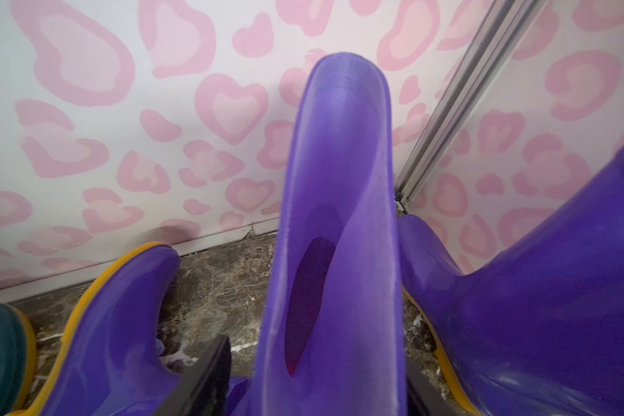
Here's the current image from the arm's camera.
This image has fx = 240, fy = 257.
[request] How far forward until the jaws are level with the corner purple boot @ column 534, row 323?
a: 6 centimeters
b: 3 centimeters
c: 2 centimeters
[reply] a
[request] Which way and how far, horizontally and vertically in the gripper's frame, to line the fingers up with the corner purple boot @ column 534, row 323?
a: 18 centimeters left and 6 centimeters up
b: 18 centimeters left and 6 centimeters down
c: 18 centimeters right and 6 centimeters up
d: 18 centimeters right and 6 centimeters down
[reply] d
